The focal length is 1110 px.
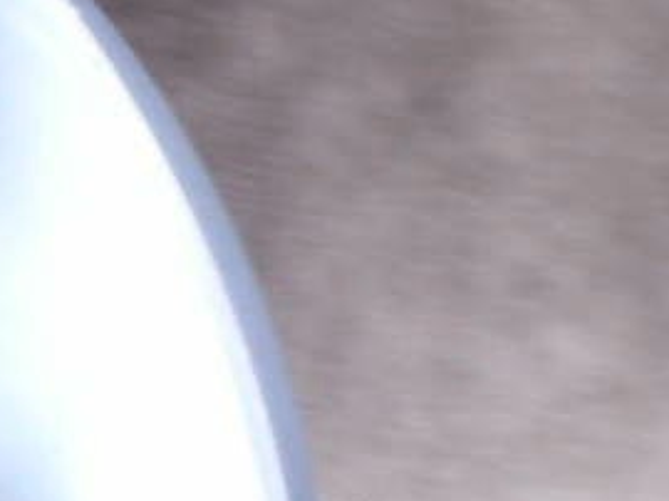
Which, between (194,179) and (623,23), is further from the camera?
(623,23)

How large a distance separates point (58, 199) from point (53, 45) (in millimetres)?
22

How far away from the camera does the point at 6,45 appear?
0.151 m

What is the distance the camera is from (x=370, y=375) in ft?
0.854

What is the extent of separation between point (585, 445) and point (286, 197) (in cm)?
9.3

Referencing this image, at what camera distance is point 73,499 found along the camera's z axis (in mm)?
166

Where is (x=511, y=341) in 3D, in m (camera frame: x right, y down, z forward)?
(0.038, 0.020, 0.242)

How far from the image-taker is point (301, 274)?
271 millimetres

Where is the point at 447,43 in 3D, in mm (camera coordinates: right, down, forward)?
(25, -45, 250)

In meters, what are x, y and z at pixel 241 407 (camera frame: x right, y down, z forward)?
(-0.009, 0.016, 0.109)

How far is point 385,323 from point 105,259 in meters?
0.116

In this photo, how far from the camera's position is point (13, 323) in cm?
16.9

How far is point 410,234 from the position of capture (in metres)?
0.255

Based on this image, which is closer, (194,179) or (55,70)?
(194,179)

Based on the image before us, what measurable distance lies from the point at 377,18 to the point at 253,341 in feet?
0.532

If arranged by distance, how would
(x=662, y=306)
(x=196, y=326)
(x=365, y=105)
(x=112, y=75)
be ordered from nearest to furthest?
(x=112, y=75) → (x=196, y=326) → (x=662, y=306) → (x=365, y=105)

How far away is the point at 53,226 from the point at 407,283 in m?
0.113

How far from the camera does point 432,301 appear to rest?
0.827ft

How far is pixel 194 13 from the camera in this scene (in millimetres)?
287

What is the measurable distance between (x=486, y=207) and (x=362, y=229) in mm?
32

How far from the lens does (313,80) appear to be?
10.58 inches

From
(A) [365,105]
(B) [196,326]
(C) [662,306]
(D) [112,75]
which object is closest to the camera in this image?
(D) [112,75]

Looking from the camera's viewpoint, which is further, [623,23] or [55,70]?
[623,23]
